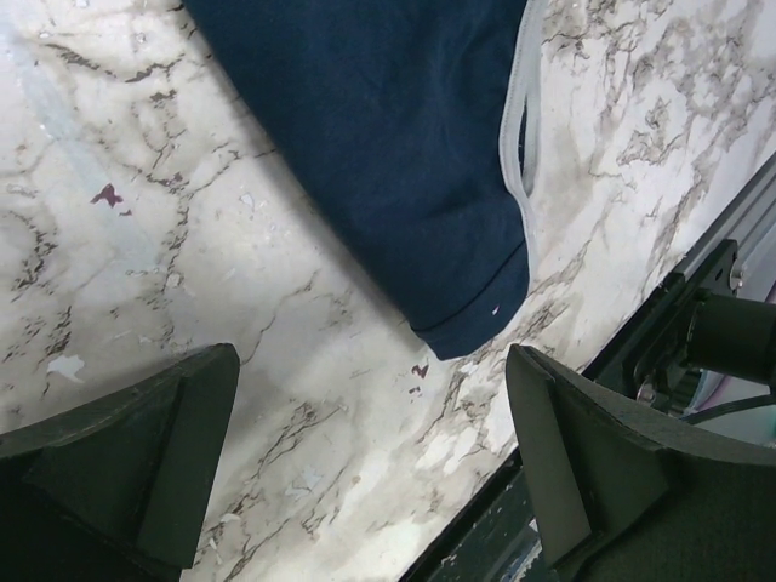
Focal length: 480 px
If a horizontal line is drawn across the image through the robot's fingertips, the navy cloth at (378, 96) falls above it.
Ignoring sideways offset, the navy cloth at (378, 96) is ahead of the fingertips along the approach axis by 3 inches.
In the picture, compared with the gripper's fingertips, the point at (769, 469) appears lower.
